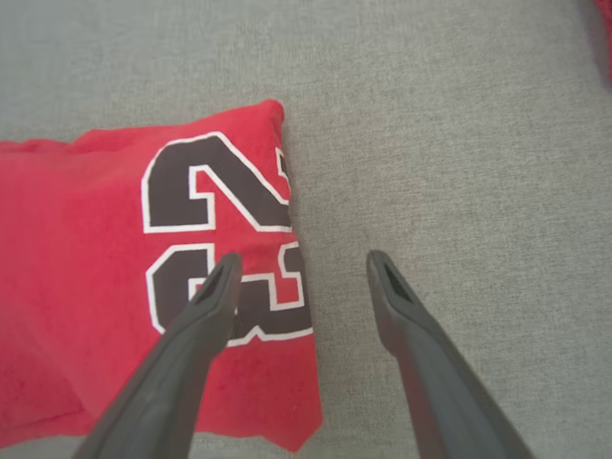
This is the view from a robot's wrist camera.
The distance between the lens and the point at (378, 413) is 13.9cm.
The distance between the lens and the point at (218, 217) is 13.9cm.
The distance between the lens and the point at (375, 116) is 17.4cm.
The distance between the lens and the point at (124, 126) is 19.3cm.
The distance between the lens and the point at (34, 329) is 14.5cm.
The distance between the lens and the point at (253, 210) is 14.1cm.
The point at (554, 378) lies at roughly 13.5cm from the camera.
